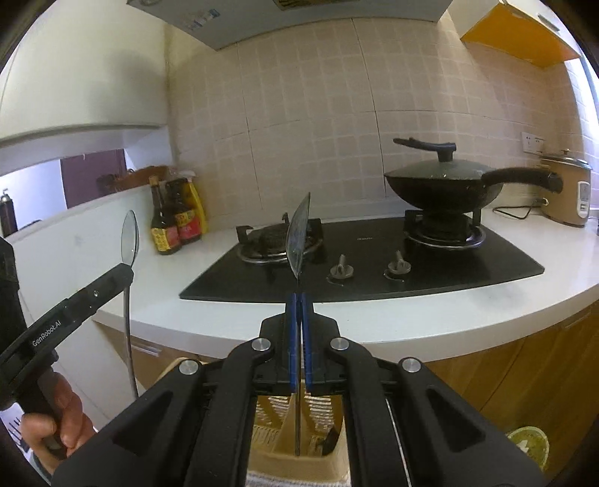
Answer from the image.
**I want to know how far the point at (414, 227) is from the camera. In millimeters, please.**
503 mm

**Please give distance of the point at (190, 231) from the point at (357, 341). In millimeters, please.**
719 mm

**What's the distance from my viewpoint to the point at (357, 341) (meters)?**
0.251 m

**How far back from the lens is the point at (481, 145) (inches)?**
23.4 in

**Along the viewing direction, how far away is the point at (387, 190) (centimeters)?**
74.3 cm

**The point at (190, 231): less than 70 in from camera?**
yes

